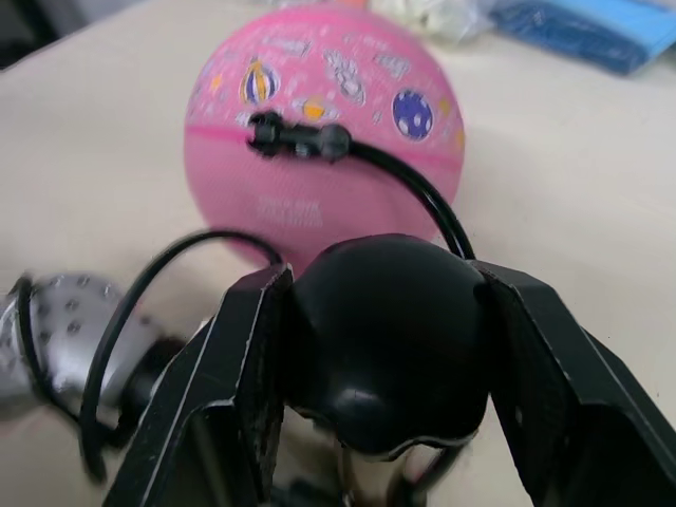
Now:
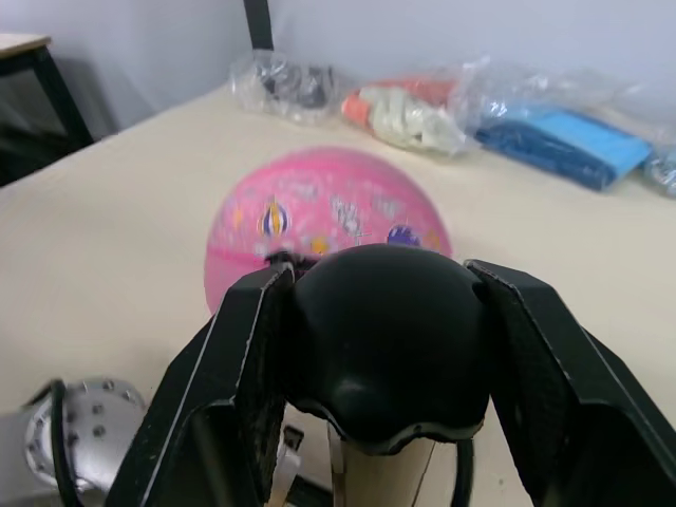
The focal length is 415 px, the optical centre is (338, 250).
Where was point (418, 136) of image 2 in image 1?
[423, 19]
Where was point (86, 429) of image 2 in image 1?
[59, 325]
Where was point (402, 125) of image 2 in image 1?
[406, 5]
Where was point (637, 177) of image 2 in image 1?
[670, 60]
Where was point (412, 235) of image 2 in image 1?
[422, 100]
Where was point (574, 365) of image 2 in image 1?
on the gripper
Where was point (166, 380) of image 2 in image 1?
on the gripper
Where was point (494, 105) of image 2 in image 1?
out of view
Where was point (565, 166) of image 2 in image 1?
[589, 49]
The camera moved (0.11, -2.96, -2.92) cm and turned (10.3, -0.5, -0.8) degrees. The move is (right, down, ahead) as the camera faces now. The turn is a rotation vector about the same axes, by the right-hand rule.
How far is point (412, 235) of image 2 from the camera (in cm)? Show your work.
In image 1: (422, 100)
Lens distortion: small
With the camera's turn undone = (422, 100) rotated by (-10.3, 0.5, 0.8) degrees = (423, 181)
Disparity in y = 181 - 235 = -54 px
Pixels from centre = 181 - 250 = -69 px
Depth = (focal length × move down - pixels from centre × move ahead) / disparity = (415 × (-2.96) - (-69) × (-2.92)) / (-54) = (-1228.4 - 201.48) / (-54) = -1429.88 / (-54) = 26.5 cm
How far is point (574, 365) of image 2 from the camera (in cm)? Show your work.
In image 1: it moves with the camera, so can't triangulate
Depth ≈ 6.0 cm
